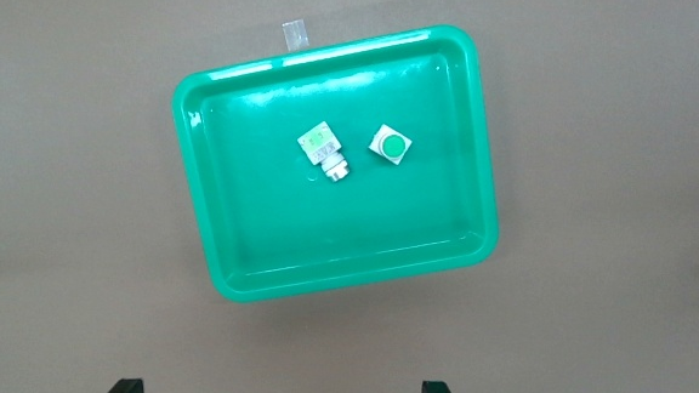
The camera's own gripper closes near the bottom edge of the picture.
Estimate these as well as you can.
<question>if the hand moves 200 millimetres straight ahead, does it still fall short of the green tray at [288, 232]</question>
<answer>yes</answer>
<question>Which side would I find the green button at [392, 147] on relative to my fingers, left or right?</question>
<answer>right</answer>
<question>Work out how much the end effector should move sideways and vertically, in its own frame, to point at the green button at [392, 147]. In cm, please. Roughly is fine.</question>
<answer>10 to the right, then 10 up</answer>
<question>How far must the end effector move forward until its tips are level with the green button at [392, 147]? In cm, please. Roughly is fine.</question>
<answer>37</answer>
